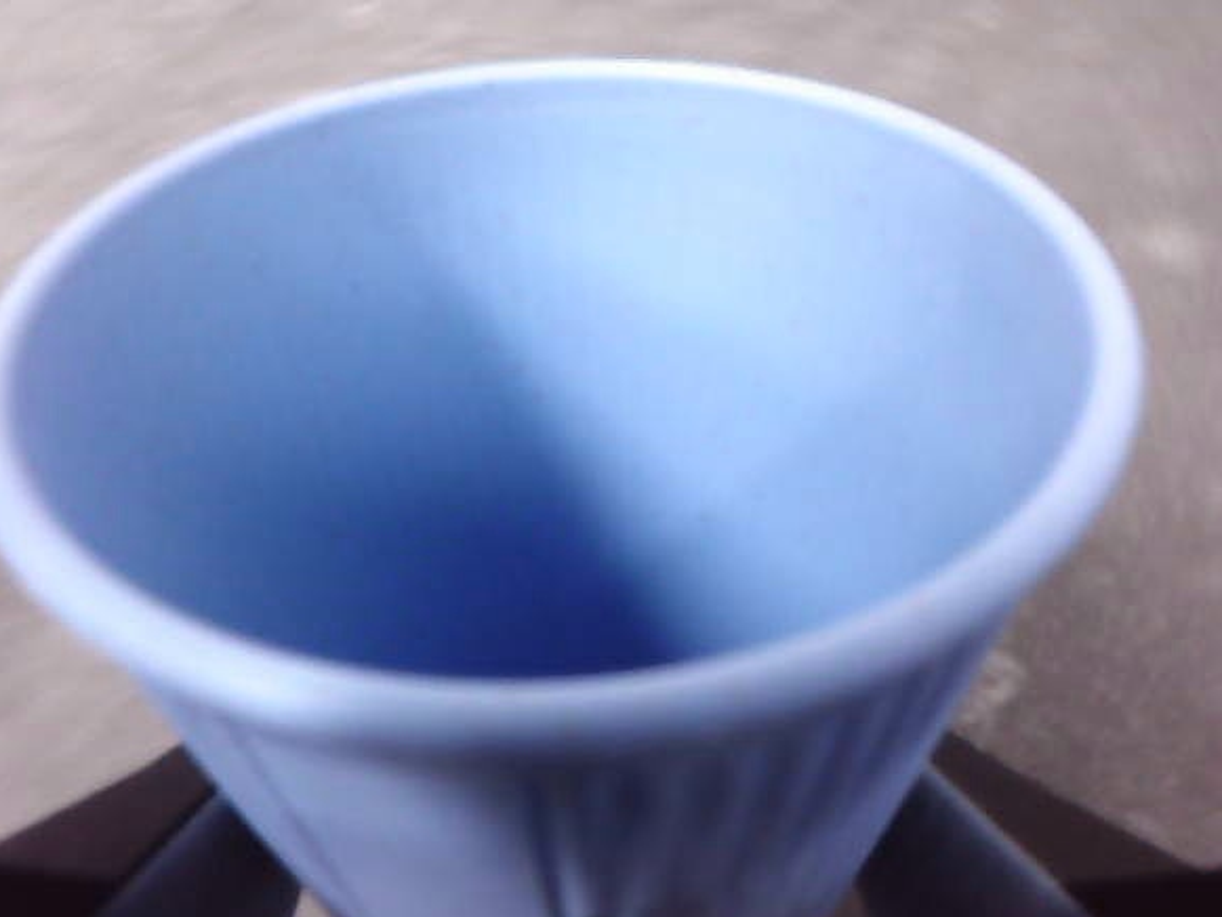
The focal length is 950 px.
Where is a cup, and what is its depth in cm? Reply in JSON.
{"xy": [558, 463], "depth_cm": 12.8}
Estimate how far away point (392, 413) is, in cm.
11.6
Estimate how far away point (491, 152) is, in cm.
10.5
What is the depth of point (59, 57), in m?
0.49
